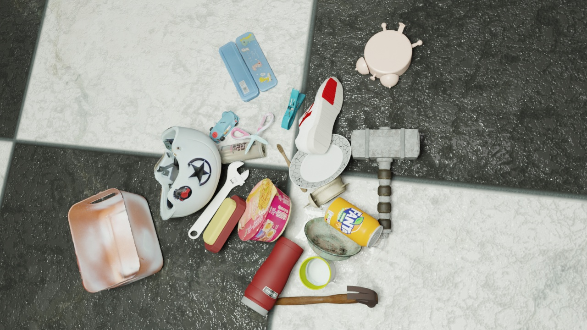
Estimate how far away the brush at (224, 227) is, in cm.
119.9
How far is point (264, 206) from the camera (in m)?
1.105
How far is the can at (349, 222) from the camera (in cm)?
109.9
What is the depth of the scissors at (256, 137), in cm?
122.9
